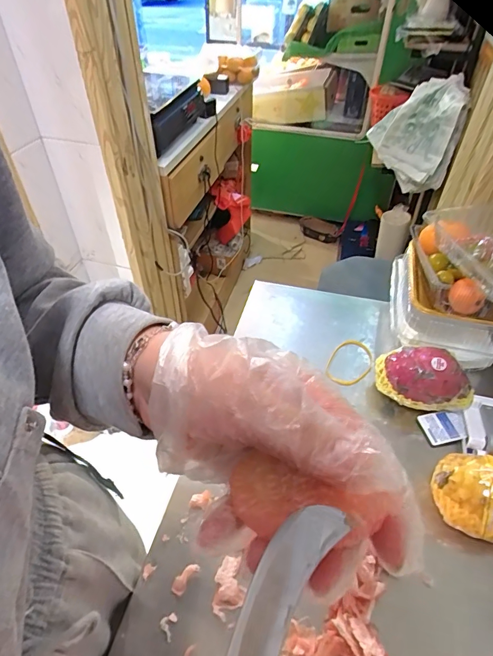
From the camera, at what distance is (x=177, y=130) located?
1042 millimetres

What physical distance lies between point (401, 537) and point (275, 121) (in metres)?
2.17

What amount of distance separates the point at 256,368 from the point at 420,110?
1.42 m

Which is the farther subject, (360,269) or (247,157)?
(247,157)

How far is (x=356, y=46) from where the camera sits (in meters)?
1.61

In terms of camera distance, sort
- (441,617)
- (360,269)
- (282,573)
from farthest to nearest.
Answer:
(360,269) > (441,617) > (282,573)

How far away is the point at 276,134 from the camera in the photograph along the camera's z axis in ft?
6.74

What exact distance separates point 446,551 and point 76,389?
18.16 inches

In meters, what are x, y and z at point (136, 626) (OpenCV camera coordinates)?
(-0.111, 0.299, 0.404)

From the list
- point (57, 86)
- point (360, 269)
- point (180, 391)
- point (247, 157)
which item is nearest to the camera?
point (180, 391)

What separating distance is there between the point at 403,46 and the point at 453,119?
32.3 centimetres

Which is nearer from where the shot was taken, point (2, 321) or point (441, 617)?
point (2, 321)

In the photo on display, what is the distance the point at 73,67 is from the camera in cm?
70.3

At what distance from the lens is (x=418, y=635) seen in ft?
1.31

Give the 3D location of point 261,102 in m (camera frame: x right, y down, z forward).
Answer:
(0.070, -1.082, 1.929)

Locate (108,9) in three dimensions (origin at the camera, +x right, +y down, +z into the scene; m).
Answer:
(-0.246, -0.566, 0.716)

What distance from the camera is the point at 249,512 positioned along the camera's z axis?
16.3 cm

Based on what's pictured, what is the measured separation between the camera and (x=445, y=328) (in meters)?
0.57

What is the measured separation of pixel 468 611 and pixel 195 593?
0.28m

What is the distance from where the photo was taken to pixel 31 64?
0.73 metres

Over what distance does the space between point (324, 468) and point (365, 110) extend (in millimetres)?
1962

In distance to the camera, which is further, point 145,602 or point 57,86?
point 57,86

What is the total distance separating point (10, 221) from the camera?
0.25 meters
